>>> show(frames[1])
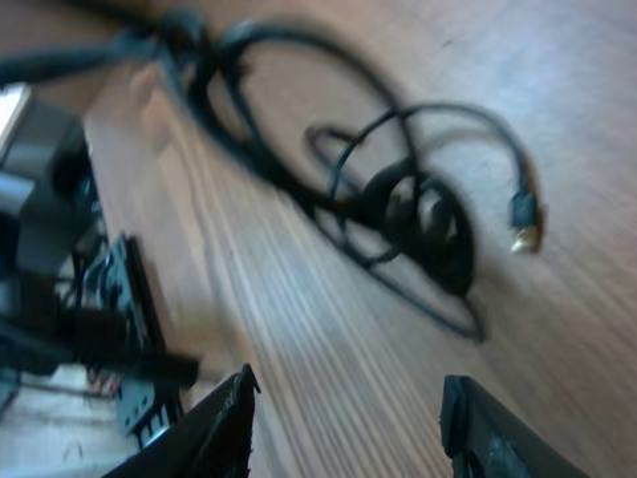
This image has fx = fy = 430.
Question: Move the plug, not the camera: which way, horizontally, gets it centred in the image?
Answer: left

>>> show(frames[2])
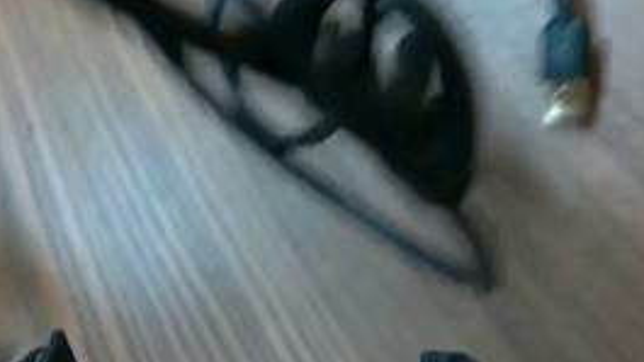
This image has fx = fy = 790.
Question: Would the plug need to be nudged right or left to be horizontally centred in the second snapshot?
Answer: left

